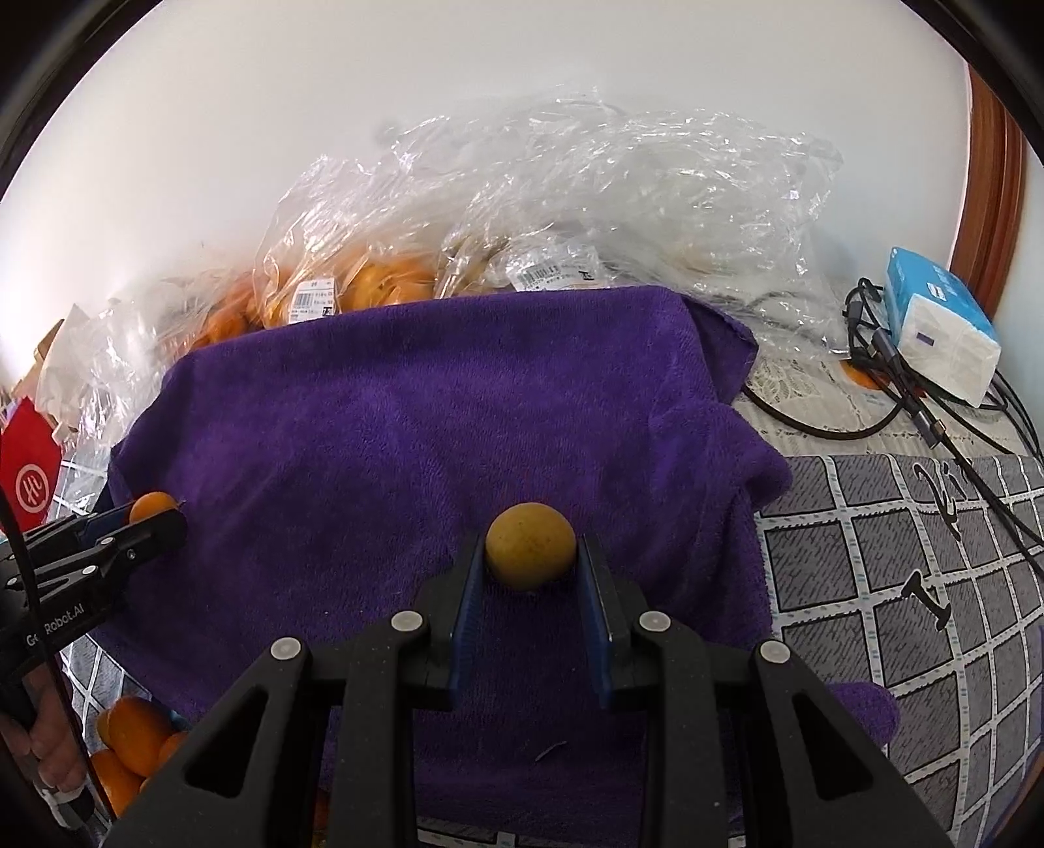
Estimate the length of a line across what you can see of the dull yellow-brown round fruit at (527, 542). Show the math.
Physical size ~ 2.4 cm
Edges: (510, 507), (547, 581)
Size in the image = sqrt((547 - 510)**2 + (581 - 507)**2) = 83 px
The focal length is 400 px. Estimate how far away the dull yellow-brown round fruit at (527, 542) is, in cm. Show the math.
Depth = focal length * physical size / size in the image = 400 * 2.4 / 83 = 11.6 cm
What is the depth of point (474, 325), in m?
0.196
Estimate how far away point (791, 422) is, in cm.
16.5
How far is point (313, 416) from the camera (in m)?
0.197
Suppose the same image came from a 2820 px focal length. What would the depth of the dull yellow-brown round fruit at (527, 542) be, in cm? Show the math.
Depth = focal length * physical size / size in the image = 2820 * 2.4 / 83 = 81.5 cm
